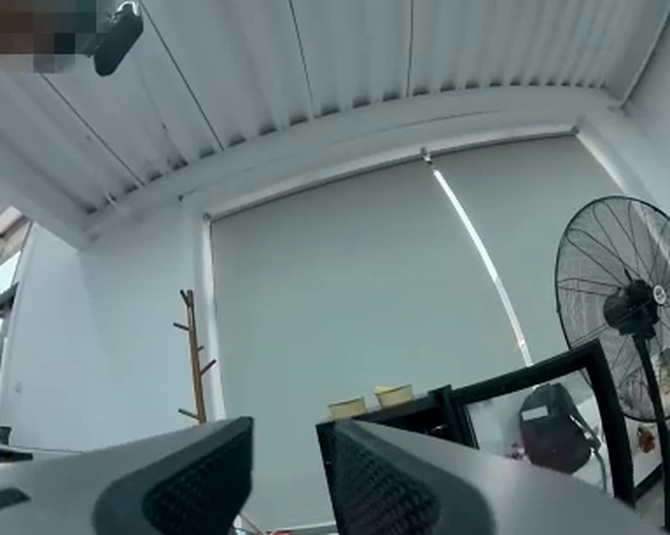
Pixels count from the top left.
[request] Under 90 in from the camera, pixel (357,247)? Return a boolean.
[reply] True
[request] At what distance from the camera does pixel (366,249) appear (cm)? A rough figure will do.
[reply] 163
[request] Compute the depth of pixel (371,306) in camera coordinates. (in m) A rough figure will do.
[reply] 1.47
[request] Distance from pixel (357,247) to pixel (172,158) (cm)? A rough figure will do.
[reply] 151
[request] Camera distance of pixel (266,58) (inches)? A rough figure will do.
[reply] 54
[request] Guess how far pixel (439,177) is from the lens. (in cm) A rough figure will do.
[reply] 184
